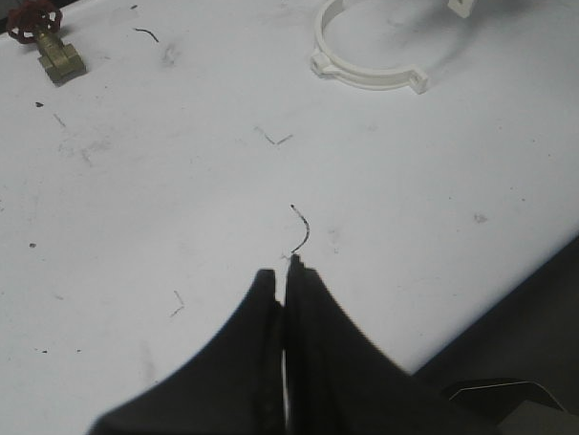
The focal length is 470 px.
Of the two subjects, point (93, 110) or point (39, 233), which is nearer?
point (39, 233)

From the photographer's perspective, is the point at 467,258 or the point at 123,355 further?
the point at 467,258

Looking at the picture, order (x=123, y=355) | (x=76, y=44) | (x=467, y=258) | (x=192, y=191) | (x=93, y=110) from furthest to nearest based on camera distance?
(x=76, y=44), (x=93, y=110), (x=192, y=191), (x=467, y=258), (x=123, y=355)

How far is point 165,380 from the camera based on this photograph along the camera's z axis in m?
0.07

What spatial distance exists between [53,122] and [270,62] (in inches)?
8.18

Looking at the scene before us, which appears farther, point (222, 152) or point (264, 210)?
point (222, 152)

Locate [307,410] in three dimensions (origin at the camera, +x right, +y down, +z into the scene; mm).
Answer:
(3, 30, 76)

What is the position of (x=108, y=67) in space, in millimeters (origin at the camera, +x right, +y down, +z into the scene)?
(-176, -146, 453)

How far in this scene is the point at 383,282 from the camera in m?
0.35

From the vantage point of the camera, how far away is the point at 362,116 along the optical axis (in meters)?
0.42

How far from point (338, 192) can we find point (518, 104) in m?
0.19

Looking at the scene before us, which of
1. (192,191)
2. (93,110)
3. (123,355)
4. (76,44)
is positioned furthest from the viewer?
(76,44)

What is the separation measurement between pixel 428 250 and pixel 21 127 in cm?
37.0

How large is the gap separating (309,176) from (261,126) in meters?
0.07

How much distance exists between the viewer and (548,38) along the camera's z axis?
1.505 ft

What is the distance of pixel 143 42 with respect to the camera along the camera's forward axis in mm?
467

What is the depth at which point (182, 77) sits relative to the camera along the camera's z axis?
446 millimetres

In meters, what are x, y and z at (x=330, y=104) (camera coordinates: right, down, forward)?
(0.037, -0.104, 0.428)

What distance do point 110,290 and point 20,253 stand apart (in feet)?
0.27

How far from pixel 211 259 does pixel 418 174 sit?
0.18 meters

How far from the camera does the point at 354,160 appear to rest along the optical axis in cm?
40.0

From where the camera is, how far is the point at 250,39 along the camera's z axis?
1.530ft

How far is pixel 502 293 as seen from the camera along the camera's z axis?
347mm
